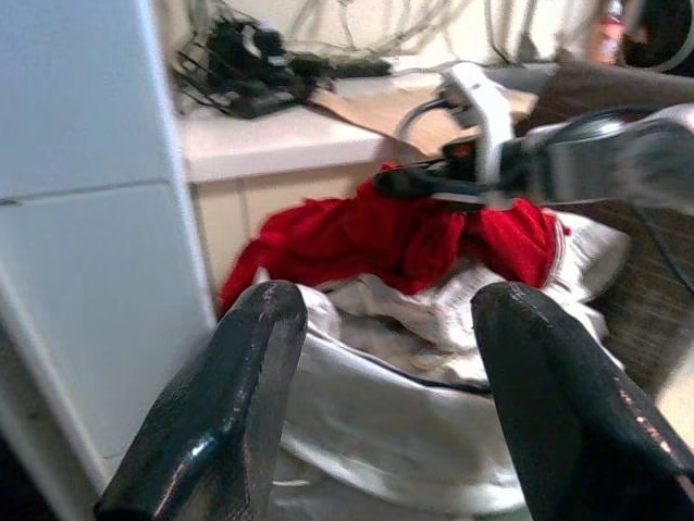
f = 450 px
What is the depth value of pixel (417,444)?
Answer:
Roughly 36.0 centimeters.
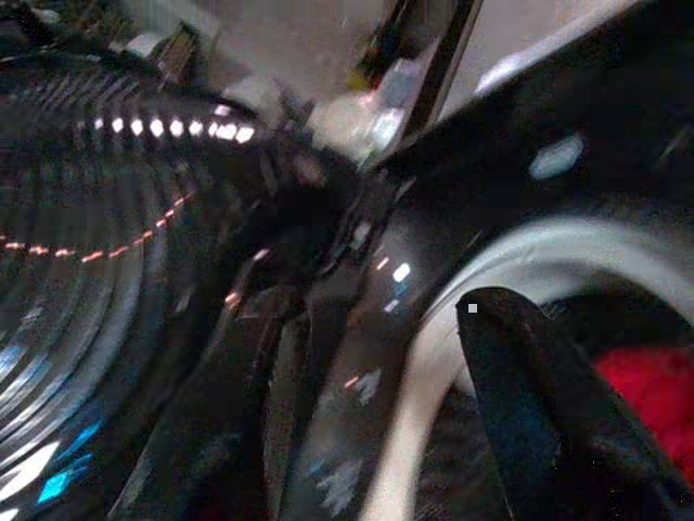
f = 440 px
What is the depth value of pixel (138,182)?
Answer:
Roughly 38.1 centimeters.
